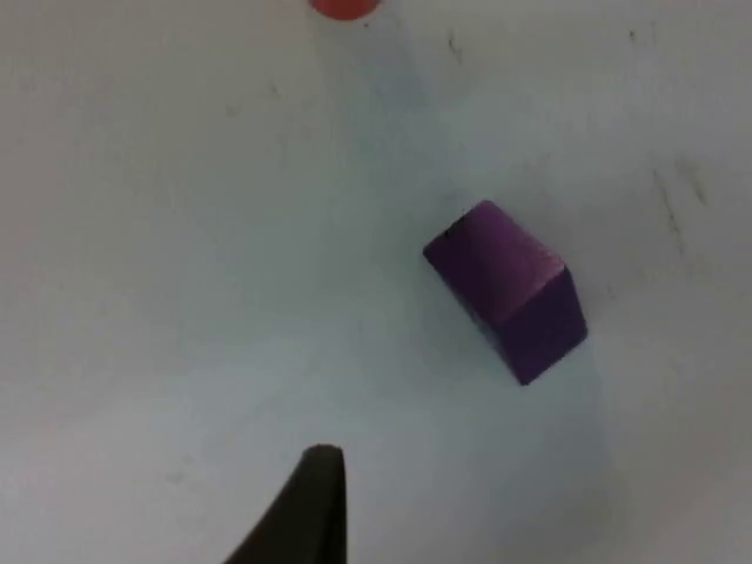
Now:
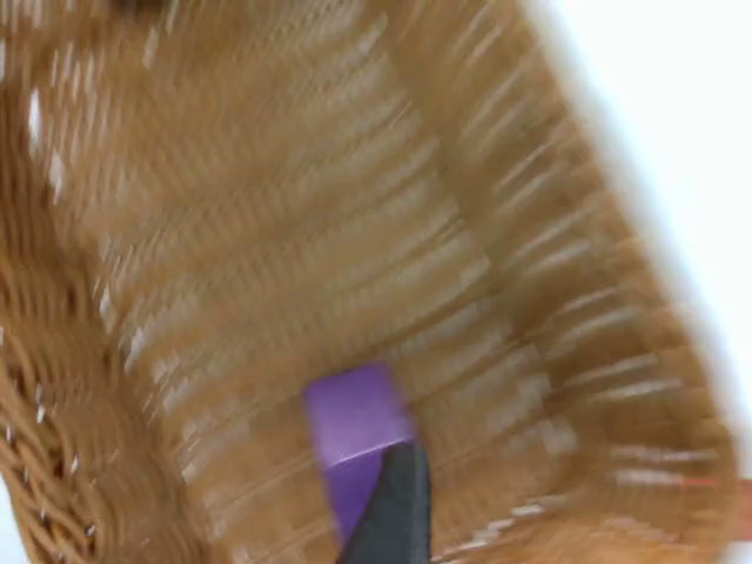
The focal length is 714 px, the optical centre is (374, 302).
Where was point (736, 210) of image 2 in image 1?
out of view
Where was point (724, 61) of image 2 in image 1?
out of view
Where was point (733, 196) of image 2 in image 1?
out of view
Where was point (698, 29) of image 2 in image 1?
out of view
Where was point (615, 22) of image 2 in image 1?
out of view
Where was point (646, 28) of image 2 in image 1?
out of view
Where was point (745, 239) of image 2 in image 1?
out of view
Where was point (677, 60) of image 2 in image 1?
out of view
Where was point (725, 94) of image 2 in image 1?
out of view
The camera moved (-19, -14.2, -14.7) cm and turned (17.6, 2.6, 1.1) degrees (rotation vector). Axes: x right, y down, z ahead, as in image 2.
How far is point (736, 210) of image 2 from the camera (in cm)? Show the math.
In image 1: out of view, so can't triangulate
Estimated depth ≈ 40.6 cm
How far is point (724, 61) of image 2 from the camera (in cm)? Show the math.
In image 1: out of view, so can't triangulate
Estimated depth ≈ 43.6 cm
